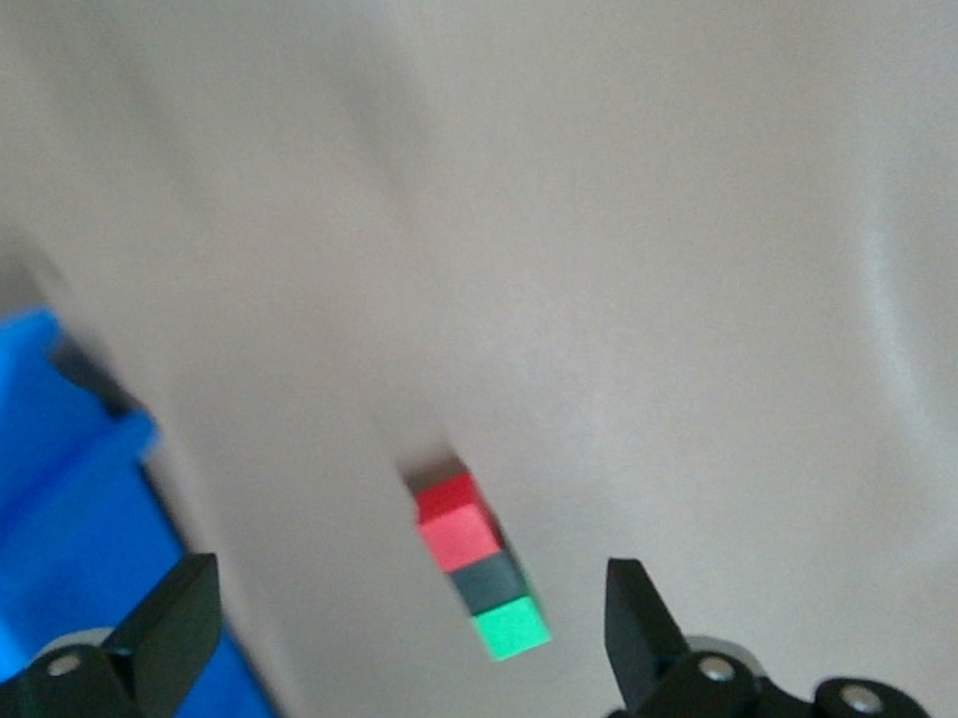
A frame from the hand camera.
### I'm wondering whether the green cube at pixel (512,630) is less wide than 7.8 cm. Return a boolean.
True

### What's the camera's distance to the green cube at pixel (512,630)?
0.36 m

